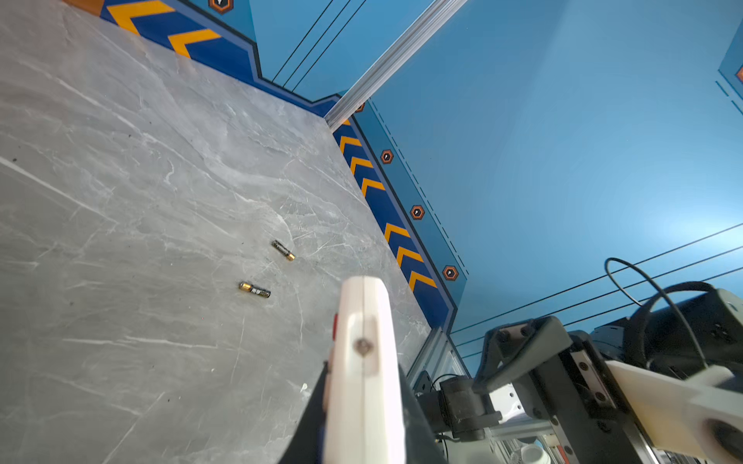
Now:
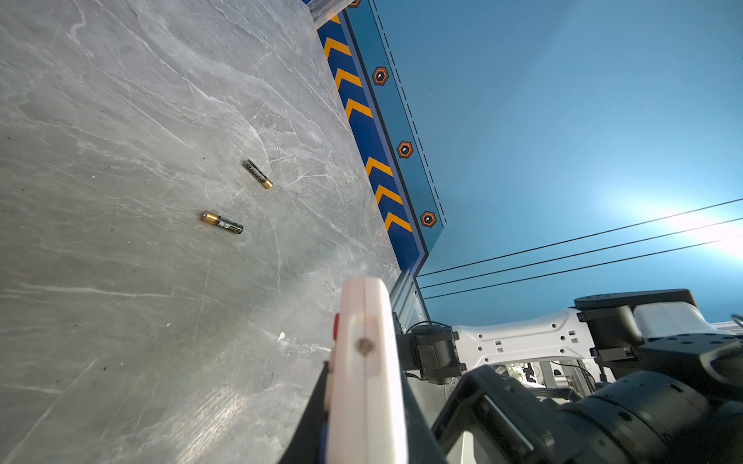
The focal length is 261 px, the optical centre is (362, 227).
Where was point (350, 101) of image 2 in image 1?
[365, 180]
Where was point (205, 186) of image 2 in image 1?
[243, 263]
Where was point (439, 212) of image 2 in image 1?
[459, 264]
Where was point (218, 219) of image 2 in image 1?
[251, 287]
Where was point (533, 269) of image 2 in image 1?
[571, 313]
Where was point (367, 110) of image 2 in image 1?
[379, 185]
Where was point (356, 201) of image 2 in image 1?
[375, 263]
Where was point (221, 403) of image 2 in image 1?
[250, 442]
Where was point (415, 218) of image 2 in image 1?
[438, 273]
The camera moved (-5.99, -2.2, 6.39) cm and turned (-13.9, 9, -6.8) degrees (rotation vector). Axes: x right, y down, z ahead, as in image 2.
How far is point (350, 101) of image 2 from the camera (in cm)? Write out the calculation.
In image 1: (365, 180)
Lens distortion: small, but non-square pixels can throw off triangulation
Depth by eye ≈ 75.4 cm
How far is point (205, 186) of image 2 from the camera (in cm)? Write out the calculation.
In image 1: (243, 263)
Lens distortion: small
With the camera's turn undone = (243, 263) rotated by (13.9, -9, 6.8) degrees = (189, 181)
Disparity in x = 189 - 205 = -16 px
Pixels from centre = 189 - 362 = -173 px
Depth = (focal length × move right - pixels from centre × move ahead) / disparity = (261 × (-5.99) - (-173) × 6.39) / (-16) = (-1563.39 - (-1105.47)) / (-16) = -457.92 / (-16) = 28.6 cm
